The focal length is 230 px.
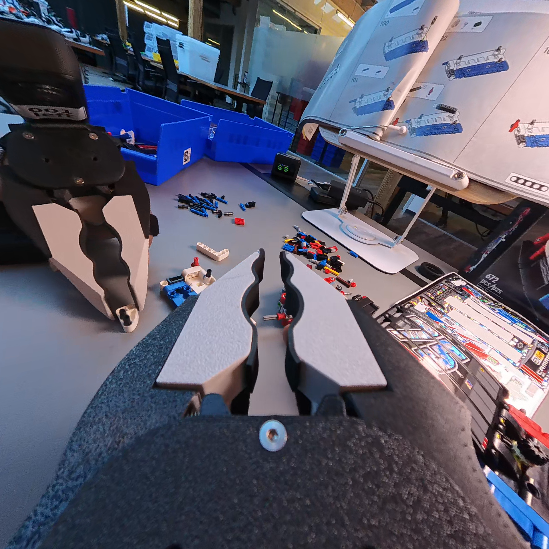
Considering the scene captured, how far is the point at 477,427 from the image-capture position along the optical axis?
13.9 centimetres

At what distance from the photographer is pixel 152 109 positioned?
57.7 cm

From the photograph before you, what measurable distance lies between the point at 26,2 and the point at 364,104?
434.8cm

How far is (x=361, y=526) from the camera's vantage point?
0.04 m

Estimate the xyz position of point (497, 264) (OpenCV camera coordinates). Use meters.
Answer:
(0.376, -0.017, 0.387)

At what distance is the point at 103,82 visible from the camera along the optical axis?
3.80 metres

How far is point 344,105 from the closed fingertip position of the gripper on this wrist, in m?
0.39

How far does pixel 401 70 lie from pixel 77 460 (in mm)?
508

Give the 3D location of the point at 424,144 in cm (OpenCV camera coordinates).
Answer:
(22.1, -19.1, 33.8)

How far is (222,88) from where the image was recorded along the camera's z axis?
9.400 ft

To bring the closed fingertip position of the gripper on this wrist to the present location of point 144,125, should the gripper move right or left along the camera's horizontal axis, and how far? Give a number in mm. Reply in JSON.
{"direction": "left", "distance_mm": 337}

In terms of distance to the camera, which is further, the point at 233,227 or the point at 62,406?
the point at 233,227

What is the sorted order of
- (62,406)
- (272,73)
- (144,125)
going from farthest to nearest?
1. (272,73)
2. (144,125)
3. (62,406)

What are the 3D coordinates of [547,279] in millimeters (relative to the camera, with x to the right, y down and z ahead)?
(405, 7, 341)

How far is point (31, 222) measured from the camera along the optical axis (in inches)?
6.68

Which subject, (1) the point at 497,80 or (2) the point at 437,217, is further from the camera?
(2) the point at 437,217

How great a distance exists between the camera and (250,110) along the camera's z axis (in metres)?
3.56

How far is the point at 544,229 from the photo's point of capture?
1.110 feet

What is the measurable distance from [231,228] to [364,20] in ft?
1.42

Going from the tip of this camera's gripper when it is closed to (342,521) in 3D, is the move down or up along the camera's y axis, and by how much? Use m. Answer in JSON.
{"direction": "down", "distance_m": 0.056}

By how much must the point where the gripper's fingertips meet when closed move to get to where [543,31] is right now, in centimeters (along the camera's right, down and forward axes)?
(33.0, -28.4, 13.1)

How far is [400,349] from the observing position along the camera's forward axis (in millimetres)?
74

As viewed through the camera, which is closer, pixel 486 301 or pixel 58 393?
pixel 58 393

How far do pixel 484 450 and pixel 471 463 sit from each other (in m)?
0.13

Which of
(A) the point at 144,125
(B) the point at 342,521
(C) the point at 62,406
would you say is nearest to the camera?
(B) the point at 342,521

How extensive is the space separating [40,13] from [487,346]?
4685 mm

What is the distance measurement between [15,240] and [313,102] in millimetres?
517
